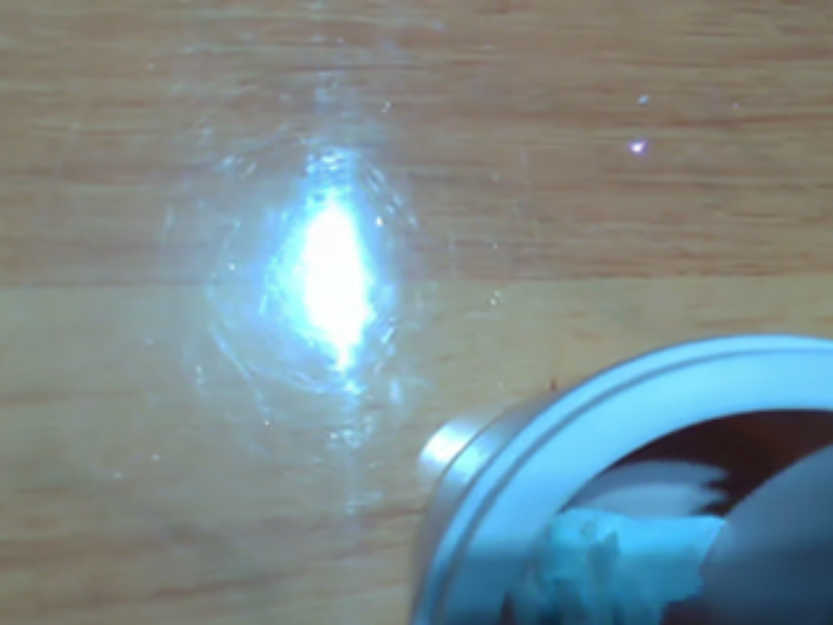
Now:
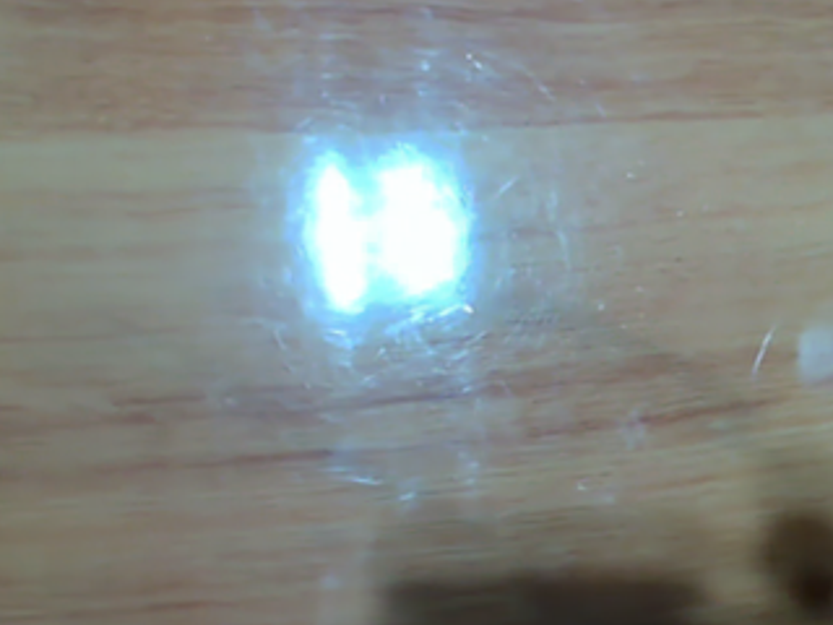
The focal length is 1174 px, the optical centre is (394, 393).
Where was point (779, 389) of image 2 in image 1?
[299, 561]
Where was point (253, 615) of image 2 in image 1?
out of view
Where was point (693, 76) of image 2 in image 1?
[213, 241]
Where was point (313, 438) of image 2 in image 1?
out of view
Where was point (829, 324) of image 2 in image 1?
[349, 495]
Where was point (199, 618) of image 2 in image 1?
out of view
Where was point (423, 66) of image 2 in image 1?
out of view
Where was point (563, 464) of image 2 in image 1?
out of view
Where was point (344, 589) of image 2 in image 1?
out of view
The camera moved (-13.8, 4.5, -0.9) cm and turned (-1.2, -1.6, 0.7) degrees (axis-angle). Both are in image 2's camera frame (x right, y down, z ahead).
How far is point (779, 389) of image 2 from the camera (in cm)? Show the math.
In image 1: (299, 561)
Lens distortion: small
Without the rotation = (299, 561) rotated by (1.2, 1.6, -0.7) degrees = (334, 537)
Disparity in x = 334 − 779 = -445 px
Pixels from centre = 334 − 394 = -60 px
Depth = (focal length × move right − pixels from centre × move ahead) / disparity = (1174 × (-13.8) − (-60) × (-0.9)) / (-445) = (-16201.2 − 54) / (-445) = -16255.2 / (-445) = 36.5 cm
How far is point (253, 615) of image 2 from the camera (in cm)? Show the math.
In image 1: out of view, so can't triangulate
Depth ≈ 36.6 cm
